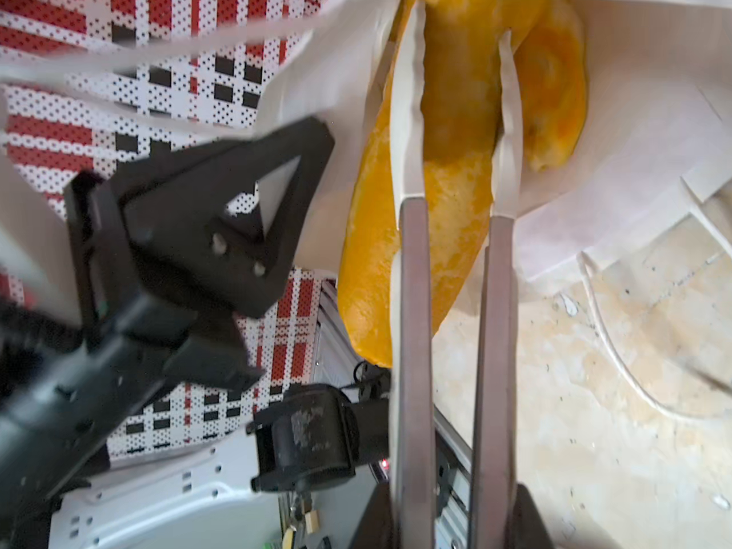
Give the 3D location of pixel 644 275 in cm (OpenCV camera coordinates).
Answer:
(16.1, 0.0, 19.7)

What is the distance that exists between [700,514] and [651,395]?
58 millimetres

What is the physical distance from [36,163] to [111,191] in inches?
17.86

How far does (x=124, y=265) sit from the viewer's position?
5.64 inches

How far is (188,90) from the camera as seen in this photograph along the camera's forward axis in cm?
54.5

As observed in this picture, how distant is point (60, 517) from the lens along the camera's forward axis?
0.380 m

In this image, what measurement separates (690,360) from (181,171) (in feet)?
0.822

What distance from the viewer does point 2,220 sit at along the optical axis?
0.135 meters

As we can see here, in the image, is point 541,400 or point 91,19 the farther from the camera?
point 91,19

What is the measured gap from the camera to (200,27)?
528mm

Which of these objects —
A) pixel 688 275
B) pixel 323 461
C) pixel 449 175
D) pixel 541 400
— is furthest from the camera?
pixel 323 461

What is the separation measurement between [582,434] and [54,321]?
0.890 ft

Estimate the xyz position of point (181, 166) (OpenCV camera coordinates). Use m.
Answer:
(-0.068, -0.038, 0.164)

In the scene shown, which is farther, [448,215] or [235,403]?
[235,403]

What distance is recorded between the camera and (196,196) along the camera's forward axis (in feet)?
0.513

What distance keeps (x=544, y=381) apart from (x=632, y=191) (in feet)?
0.440

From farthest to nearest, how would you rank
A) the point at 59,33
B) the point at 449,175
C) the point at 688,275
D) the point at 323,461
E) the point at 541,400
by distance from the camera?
the point at 59,33
the point at 323,461
the point at 541,400
the point at 688,275
the point at 449,175

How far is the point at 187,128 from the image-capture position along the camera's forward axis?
1.829ft

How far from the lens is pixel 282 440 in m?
0.346

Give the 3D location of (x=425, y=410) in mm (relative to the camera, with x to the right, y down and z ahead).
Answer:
(13, 26, 76)

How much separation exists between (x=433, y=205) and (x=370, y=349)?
0.207ft

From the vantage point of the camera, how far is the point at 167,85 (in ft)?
1.753

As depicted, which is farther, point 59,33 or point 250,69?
point 250,69
